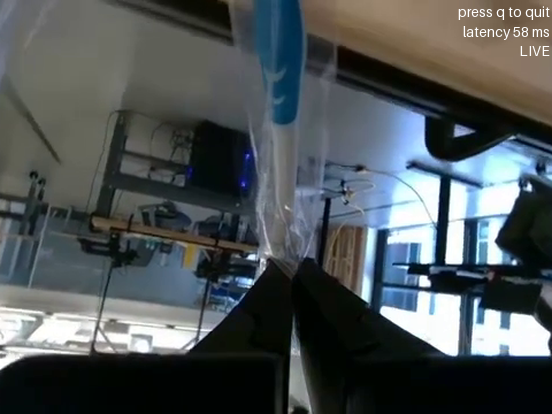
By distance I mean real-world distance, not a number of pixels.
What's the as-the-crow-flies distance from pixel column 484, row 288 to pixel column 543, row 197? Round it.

0.7 m

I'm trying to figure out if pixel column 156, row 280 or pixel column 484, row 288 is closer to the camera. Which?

pixel column 484, row 288

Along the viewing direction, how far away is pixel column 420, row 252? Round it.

4.1 m

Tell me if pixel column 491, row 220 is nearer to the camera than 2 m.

no

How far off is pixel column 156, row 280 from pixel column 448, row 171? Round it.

3.0 m

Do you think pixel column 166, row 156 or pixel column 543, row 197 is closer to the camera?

pixel column 543, row 197

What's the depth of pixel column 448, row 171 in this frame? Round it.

2.8 m

